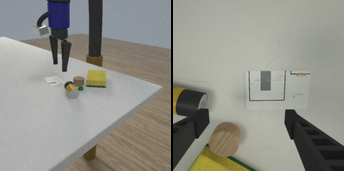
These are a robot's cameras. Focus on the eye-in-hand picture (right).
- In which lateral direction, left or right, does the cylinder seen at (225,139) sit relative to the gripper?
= left
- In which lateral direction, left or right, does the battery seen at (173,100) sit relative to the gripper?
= left
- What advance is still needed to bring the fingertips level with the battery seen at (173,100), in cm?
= 2.9
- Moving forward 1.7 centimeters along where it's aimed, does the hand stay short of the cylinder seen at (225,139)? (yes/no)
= yes
